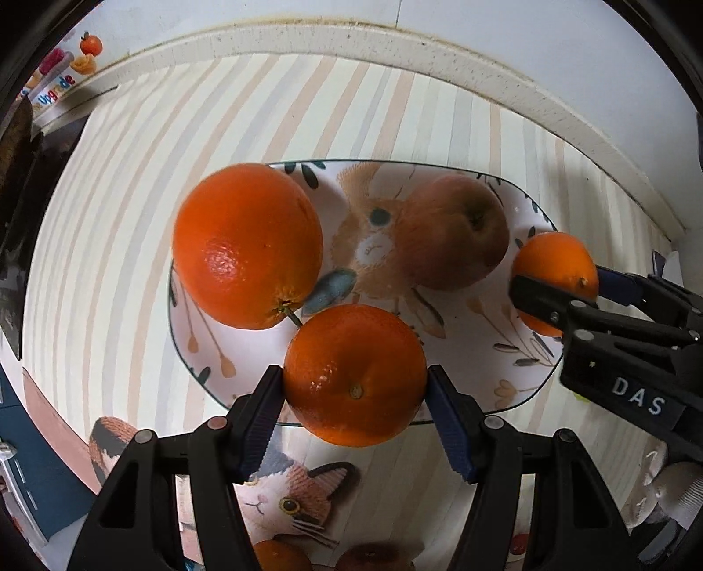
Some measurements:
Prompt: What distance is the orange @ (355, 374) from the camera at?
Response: 3.6 inches.

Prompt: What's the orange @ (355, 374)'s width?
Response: 2.2 inches.

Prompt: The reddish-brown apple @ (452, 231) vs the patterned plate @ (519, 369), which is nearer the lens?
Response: The reddish-brown apple.

